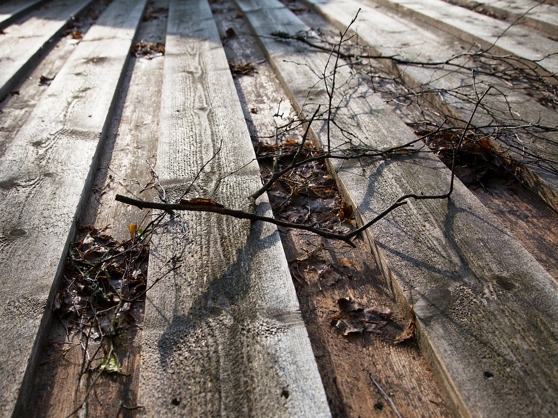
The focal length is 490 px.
To grasp the pile of dead leaf seen at (104,289), what opening width is needed?
Answer:
6.8 centimeters
